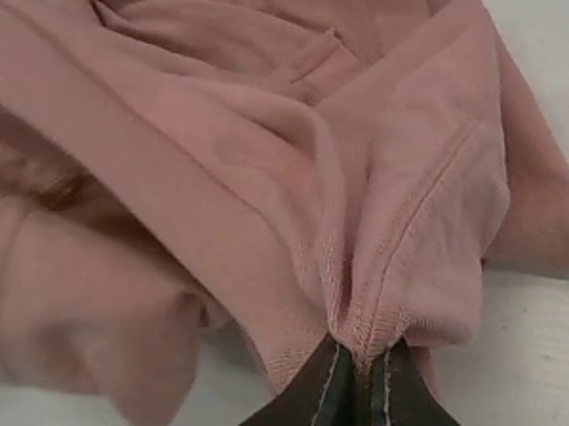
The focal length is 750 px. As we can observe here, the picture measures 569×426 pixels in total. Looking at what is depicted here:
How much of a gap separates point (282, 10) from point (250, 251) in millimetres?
198

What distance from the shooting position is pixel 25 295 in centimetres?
19.3

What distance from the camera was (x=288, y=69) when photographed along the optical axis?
32.9 cm

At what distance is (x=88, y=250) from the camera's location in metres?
0.20

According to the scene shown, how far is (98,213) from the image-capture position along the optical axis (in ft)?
0.66

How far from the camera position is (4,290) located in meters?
0.19

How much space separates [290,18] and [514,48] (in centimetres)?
9.8

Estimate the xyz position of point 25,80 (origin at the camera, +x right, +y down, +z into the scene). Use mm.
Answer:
(-59, -30, 187)

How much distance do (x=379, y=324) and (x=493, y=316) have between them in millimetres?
165

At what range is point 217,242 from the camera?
0.540 feet

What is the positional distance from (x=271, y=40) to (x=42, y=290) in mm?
178

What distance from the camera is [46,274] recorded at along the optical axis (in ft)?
0.64

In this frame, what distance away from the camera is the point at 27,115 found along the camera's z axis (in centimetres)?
18.5

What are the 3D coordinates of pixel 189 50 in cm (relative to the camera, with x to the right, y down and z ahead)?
(-4.1, -7.2, 34.8)

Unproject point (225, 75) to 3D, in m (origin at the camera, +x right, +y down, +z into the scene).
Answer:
(-0.024, -0.057, 0.325)

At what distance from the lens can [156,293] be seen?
19.1 centimetres
